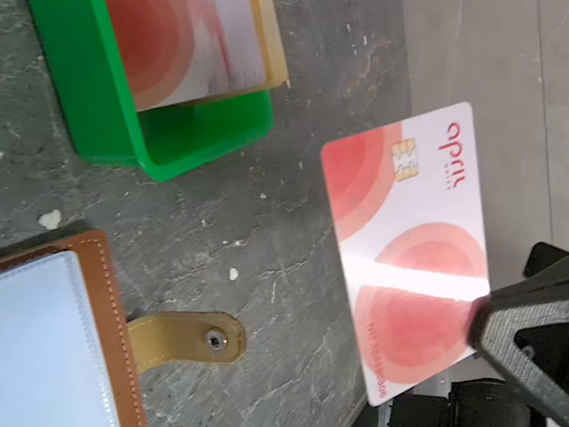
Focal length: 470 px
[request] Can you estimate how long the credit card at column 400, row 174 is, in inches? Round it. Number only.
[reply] 3
